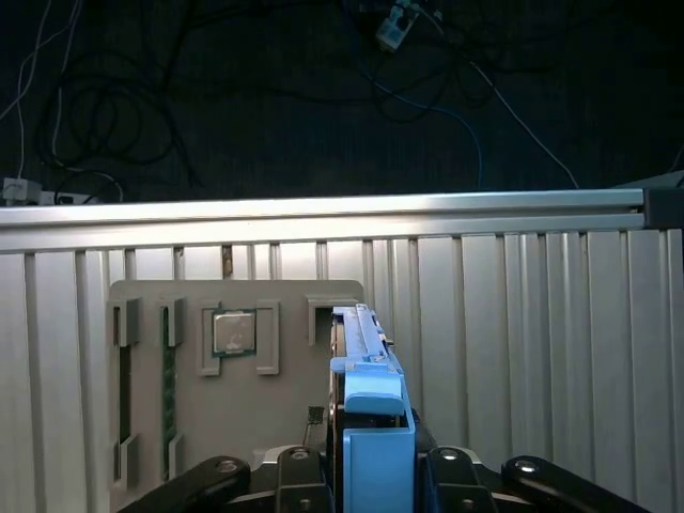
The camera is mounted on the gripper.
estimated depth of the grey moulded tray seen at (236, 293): 347 mm.
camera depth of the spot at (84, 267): 348 mm.
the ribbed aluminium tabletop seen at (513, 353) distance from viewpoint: 377 mm.
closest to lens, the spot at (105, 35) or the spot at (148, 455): The spot at (148, 455).
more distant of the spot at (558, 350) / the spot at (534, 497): The spot at (558, 350).
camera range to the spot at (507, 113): 1253 mm.
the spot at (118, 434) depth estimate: 330 mm.
